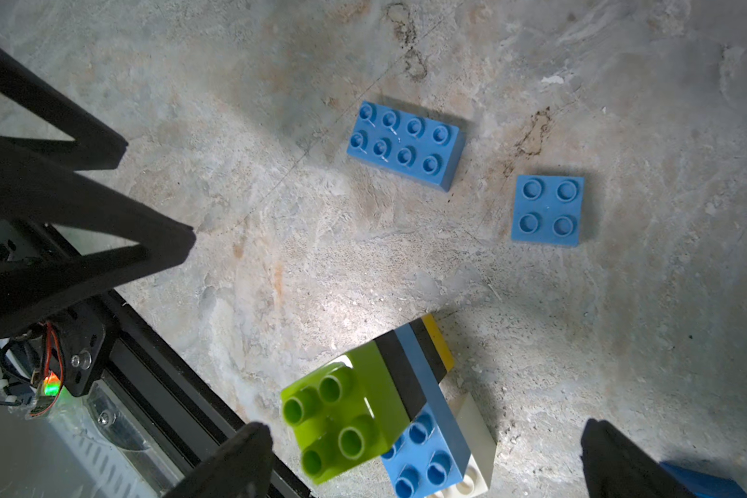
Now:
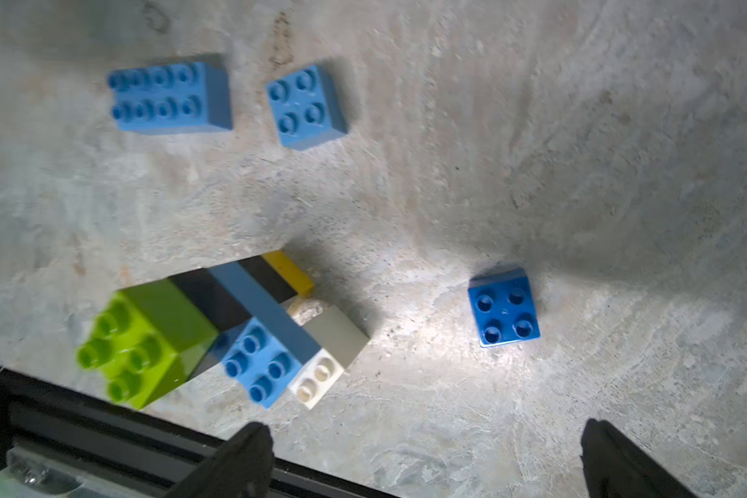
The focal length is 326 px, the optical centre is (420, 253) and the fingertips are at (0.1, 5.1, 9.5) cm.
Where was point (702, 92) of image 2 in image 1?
out of view
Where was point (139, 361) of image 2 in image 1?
[356, 445]
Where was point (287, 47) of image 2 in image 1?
[539, 140]
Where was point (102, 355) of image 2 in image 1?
[308, 413]
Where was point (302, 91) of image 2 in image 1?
[560, 199]
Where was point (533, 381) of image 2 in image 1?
out of view
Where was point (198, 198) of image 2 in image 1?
[383, 239]
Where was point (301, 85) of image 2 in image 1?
[562, 193]
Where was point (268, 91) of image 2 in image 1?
[518, 182]
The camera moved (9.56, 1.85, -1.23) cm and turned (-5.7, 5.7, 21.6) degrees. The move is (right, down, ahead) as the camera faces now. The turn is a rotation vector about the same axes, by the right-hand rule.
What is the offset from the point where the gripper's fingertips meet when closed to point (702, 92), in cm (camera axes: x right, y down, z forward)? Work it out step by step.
Match in image 1: out of view, so can't triangulate
Depth ~ 16.1 cm
Right of the camera ~ 13.9 cm
Down from the camera ~ -7.4 cm
Offset = (right, down, depth) - fingertips = (13.9, -7.4, 16.1) - (0.1, 5.1, 9.5) = (13.8, -12.5, 6.6) cm
Is that point where the fingertips would close? no
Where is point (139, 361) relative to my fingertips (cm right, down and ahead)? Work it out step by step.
Match in image 1: (356, 445)
Lens distortion: small
With the camera's turn undone = (356, 445) rotated by (5.7, -5.7, -21.6) degrees = (394, 422)
Parallax in x = 394 - 139 = 255 px
Pixels from centre = 394 - 420 = -26 px
Depth = (focal length * move right - pixels from centre * move ahead) / parallax = (326 * 9.56 - (-26) * (-1.23)) / 255 = (3116.56 - 31.98) / 255 = 3084.58 / 255 = 12.1 cm
Right of the camera ~ -10.5 cm
Down from the camera ~ 3.7 cm
Offset = (right, down, depth) - fingertips = (-10.5, 3.7, 12.1) - (0.1, 5.1, 9.5) = (-10.6, -1.4, 2.6) cm
Is that point where the fingertips would close? no
